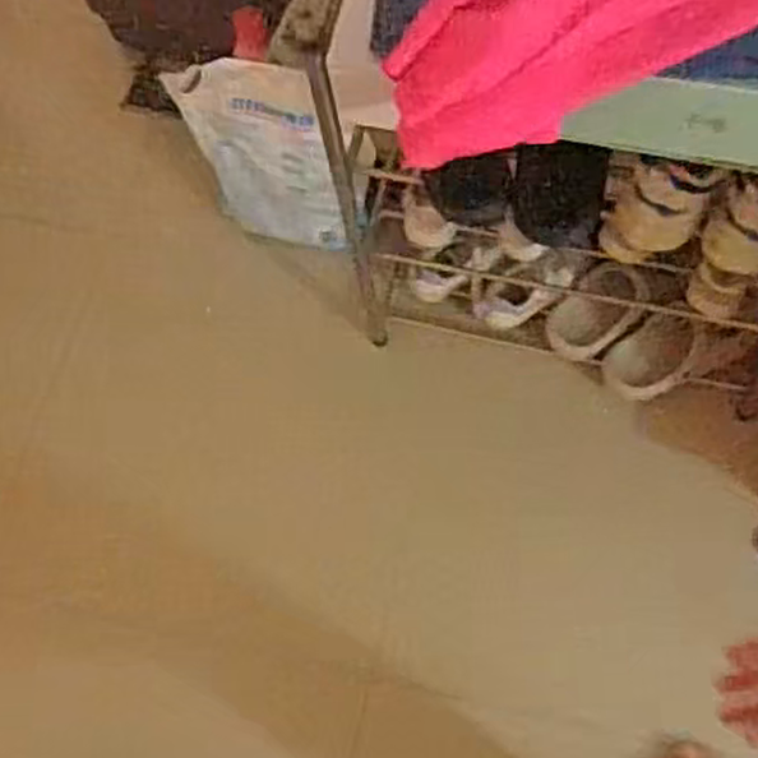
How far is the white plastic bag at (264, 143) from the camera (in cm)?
138.4
